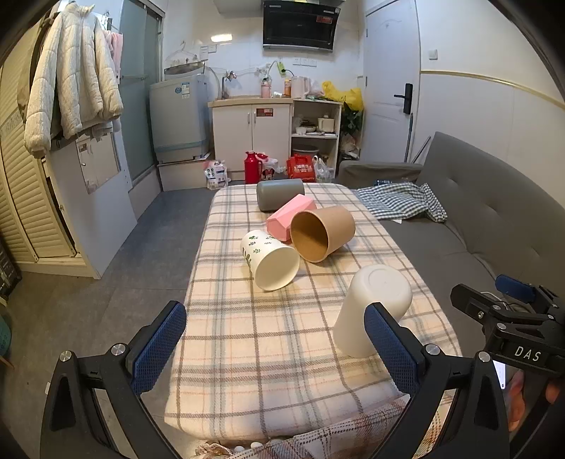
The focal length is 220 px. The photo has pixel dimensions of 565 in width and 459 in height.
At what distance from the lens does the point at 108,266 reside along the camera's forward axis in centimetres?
102.6

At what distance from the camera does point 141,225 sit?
138.5 centimetres

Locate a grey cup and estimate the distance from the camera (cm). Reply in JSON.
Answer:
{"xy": [281, 194], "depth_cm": 46.4}

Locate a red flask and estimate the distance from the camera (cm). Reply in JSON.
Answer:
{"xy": [253, 168], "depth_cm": 163.2}

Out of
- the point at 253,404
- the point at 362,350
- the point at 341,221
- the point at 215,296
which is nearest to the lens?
the point at 253,404

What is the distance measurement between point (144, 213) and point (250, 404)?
1744 millimetres

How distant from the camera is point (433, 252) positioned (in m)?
0.690

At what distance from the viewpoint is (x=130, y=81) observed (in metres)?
1.040

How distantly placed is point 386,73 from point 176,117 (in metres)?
1.847

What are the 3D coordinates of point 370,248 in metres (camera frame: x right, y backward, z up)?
(0.186, -0.395, -0.013)

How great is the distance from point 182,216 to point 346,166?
1149 mm

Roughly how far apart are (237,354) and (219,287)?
113mm

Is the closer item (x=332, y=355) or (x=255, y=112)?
(x=332, y=355)

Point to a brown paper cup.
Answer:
[323,233]

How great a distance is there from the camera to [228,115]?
1634 mm

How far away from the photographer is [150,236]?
1281mm

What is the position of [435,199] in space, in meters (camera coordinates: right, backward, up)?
(0.848, -0.908, 0.223)

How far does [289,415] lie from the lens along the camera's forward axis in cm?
16.6

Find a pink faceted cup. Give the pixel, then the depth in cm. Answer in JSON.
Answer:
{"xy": [288, 217], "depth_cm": 38.2}

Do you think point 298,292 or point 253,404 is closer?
point 253,404

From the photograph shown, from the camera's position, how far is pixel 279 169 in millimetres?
1807

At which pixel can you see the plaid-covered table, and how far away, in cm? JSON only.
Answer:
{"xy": [268, 353], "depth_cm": 23.2}

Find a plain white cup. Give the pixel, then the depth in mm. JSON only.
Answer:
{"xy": [369, 289], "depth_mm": 187}
